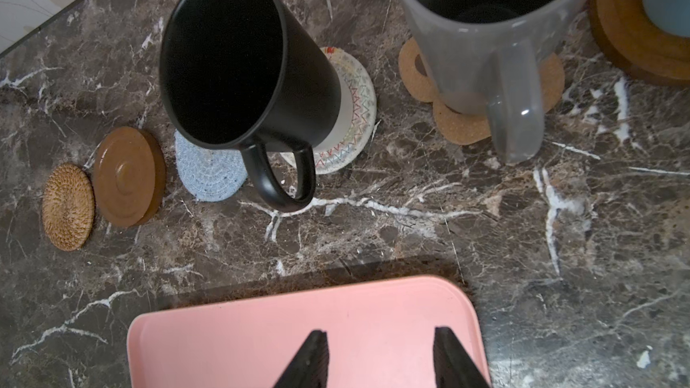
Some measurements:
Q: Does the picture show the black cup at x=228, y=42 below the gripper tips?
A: No.
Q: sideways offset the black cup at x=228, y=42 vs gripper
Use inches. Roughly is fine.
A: 4 in to the left, roughly.
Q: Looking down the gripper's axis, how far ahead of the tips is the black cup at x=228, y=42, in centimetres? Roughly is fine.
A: The black cup at x=228, y=42 is 14 cm ahead.
